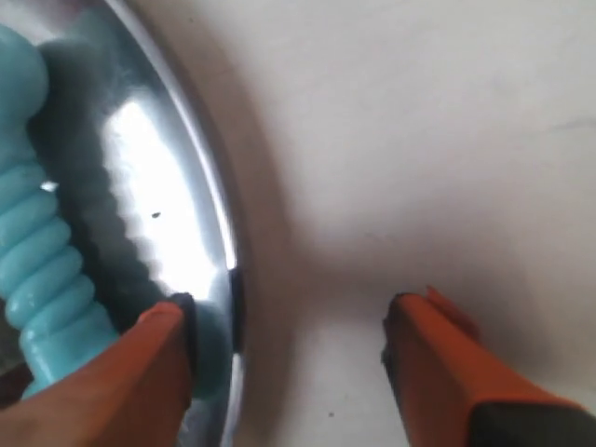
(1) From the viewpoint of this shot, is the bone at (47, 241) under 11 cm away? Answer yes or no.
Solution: No
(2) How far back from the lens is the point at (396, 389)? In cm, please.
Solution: 11.3 cm
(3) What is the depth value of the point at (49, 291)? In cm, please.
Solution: 13.6 cm
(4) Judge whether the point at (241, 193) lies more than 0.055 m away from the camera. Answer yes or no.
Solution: Yes
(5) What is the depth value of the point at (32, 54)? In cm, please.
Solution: 14.2 cm
